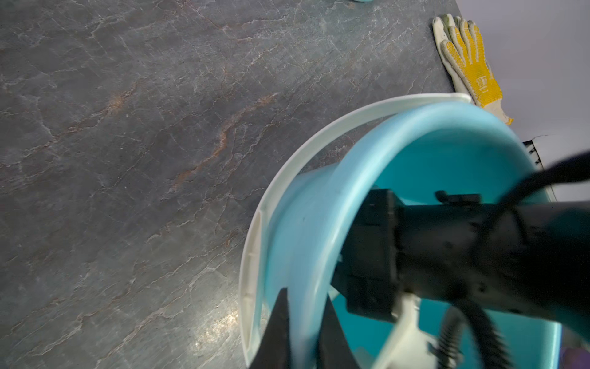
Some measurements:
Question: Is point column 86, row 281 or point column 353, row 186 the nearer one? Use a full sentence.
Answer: Of point column 86, row 281 and point column 353, row 186, nearest the camera position is point column 353, row 186.

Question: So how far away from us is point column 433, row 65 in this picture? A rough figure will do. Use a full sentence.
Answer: From the lens, point column 433, row 65 is about 16 inches away.

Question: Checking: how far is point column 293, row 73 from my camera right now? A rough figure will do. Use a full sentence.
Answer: In this image, the depth of point column 293, row 73 is roughly 12 inches.

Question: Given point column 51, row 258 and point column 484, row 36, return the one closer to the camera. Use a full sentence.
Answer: Comparing point column 51, row 258 and point column 484, row 36, the smaller distance from the camera belongs to point column 51, row 258.

